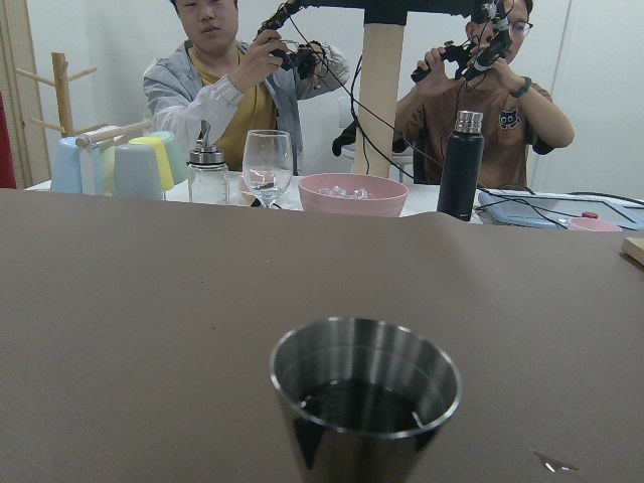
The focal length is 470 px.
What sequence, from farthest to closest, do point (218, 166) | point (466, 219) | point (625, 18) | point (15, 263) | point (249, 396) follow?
1. point (625, 18)
2. point (466, 219)
3. point (218, 166)
4. point (15, 263)
5. point (249, 396)

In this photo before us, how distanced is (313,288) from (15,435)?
0.242 metres

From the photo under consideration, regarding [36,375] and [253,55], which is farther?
[253,55]

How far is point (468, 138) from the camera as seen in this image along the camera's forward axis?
89.6 cm

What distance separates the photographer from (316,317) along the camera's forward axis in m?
0.373

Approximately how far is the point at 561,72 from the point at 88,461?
8.835 feet

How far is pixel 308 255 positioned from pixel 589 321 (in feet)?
0.867

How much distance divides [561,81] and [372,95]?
1.704 meters

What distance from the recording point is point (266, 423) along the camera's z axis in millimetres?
260

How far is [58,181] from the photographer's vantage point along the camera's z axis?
704 mm

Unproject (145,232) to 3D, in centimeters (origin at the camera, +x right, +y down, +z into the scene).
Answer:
(-19.8, -1.3, 52.5)

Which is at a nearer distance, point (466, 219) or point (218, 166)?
point (218, 166)

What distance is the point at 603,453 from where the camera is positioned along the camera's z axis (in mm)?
252

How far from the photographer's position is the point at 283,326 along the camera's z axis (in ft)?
1.170

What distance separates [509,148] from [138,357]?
1.515 metres

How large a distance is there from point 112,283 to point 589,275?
46.8cm

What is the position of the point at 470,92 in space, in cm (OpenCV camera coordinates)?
(49.2, -50.6, 155.6)

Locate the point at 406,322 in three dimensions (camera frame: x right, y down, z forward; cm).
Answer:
(6.7, 6.3, 37.5)

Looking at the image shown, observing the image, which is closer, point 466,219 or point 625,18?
point 466,219

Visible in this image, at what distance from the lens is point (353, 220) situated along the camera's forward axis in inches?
24.17

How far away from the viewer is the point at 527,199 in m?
1.090

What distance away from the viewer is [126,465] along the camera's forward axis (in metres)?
0.227

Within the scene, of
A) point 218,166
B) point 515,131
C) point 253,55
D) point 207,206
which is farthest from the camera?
point 515,131
